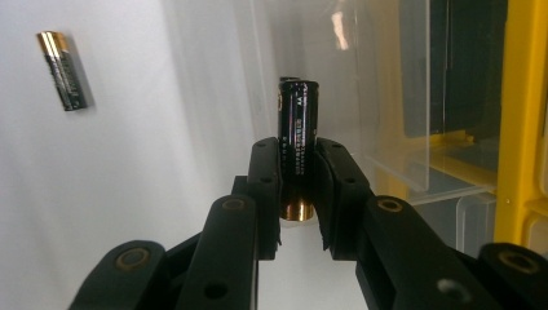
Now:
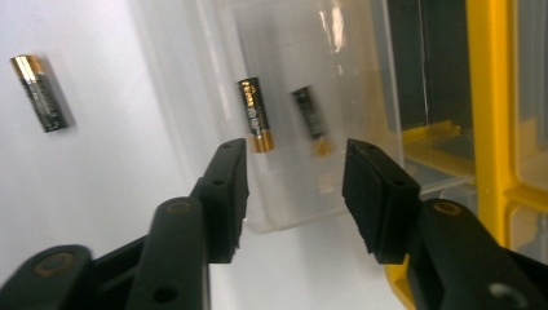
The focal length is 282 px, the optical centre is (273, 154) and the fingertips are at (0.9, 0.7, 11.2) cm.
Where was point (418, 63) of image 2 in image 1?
[440, 71]
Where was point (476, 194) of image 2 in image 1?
[494, 203]
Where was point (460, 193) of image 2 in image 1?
[478, 201]
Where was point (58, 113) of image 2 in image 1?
[79, 93]
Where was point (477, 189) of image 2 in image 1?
[497, 198]
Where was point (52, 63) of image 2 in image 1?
[76, 42]
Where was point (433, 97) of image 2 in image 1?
[451, 106]
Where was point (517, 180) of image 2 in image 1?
[540, 192]
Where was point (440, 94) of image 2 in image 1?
[457, 104]
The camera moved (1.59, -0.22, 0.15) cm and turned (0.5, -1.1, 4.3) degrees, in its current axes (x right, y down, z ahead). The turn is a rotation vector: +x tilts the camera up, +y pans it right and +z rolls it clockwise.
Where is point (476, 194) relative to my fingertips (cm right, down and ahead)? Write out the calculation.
Match in image 1: (494, 203)
Lens distortion: small
Corrected for the turn = (494, 203) rotated by (-0.5, 1.1, -4.3) degrees = (506, 189)
Parallax in x = 506 − 476 = 30 px
Pixels from centre = 506 − 273 = 233 px
Depth = (focal length × move right − pixels from centre × move ahead) / parallax = (282 × 1.59 − 233 × 0.15) / 30 = (448.38 − 34.95) / 30 = 413.43 / 30 = 13.8 cm
Right of the camera = (x − centre x) × depth / focal length = (476 − 273) × 13.8 / 282 = 9.9 cm
Down from the camera = (y − centre y) × depth / focal length = (194 − 154) × 13.8 / 282 = 2.0 cm
Offset = (right, down, depth) − fingertips = (9.9, 2.0, 13.8) − (0.9, 0.7, 11.2) = (9.0, 1.3, 2.6) cm
Between the fingers? no
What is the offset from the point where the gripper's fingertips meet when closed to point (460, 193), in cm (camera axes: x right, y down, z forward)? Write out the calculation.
Match in image 1: (478, 201)
Lens distortion: small
Corrected for the turn = (478, 201) rotated by (-0.5, 1.1, -4.3) degrees = (490, 188)
Parallax in x = 490 − 460 = 30 px
Pixels from centre = 490 − 273 = 217 px
Depth = (focal length × move right − pixels from centre × move ahead) / parallax = (282 × 1.59 − 217 × 0.15) / 30 = (448.38 − 32.55) / 30 = 415.83 / 30 = 13.9 cm
Right of the camera = (x − centre x) × depth / focal length = (460 − 273) × 13.9 / 282 = 9.2 cm
Down from the camera = (y − centre y) × depth / focal length = (193 − 154) × 13.9 / 282 = 1.9 cm
Offset = (right, down, depth) − fingertips = (9.2, 1.9, 13.9) − (0.9, 0.7, 11.2) = (8.3, 1.2, 2.7) cm
Between the fingers? no
